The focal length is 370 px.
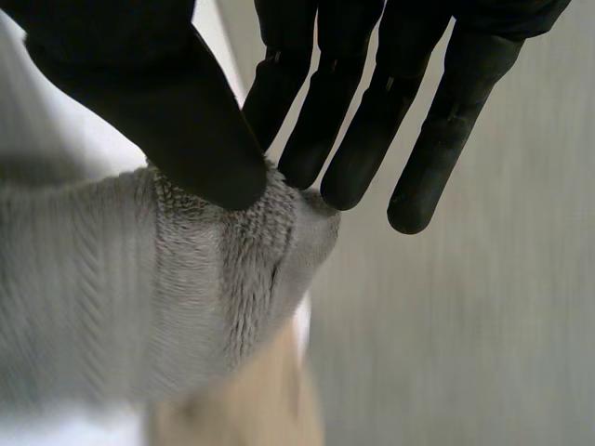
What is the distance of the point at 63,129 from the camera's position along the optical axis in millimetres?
243

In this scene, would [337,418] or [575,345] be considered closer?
[575,345]

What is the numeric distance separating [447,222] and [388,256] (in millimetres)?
110

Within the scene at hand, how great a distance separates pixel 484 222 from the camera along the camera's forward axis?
568 mm

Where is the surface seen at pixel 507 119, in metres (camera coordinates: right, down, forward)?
(0.313, -0.148, 0.533)

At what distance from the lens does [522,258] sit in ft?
1.85

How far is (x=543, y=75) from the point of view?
512 millimetres

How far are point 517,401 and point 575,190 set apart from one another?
1.174ft

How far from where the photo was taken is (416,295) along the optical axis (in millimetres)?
616

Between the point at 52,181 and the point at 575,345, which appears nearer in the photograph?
the point at 52,181

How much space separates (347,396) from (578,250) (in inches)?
17.92

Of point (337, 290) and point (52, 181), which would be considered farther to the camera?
point (337, 290)

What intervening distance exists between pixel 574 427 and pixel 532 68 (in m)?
0.57

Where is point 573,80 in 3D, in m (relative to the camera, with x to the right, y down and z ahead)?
(0.388, -0.195, 0.505)

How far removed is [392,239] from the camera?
1.995 ft

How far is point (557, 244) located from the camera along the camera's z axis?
0.55 meters

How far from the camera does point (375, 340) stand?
0.65 m
